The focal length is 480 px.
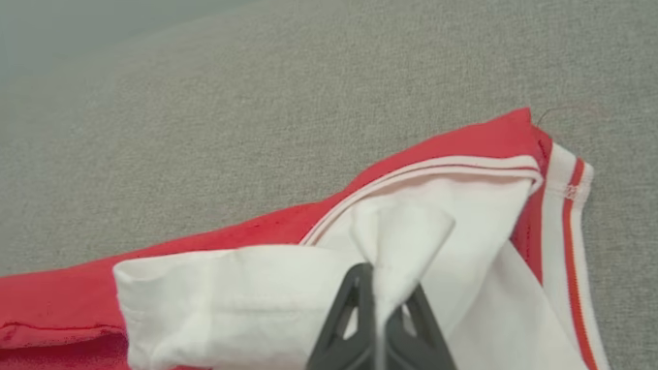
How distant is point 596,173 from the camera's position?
18.6cm

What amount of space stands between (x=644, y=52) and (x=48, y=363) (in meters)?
0.31

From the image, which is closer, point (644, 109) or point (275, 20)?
point (644, 109)

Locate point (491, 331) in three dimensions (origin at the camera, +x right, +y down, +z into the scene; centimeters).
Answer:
(5.3, 4.8, 14.8)

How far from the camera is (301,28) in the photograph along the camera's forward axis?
13.66 inches

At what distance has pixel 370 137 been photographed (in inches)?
9.68

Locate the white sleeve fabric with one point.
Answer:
(402,245)

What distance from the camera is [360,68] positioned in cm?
28.5

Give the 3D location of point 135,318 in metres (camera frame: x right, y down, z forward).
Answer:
(-0.060, 0.042, 0.149)

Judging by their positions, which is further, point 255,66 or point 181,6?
point 181,6

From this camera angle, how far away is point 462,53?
0.851ft

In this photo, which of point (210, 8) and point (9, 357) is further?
point (210, 8)

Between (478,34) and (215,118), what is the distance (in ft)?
0.54

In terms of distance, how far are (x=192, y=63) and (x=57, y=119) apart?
13.0 centimetres

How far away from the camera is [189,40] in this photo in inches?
16.39

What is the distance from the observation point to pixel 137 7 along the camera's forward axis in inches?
31.41

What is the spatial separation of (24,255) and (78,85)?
190 millimetres

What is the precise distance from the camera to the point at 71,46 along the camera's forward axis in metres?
0.89
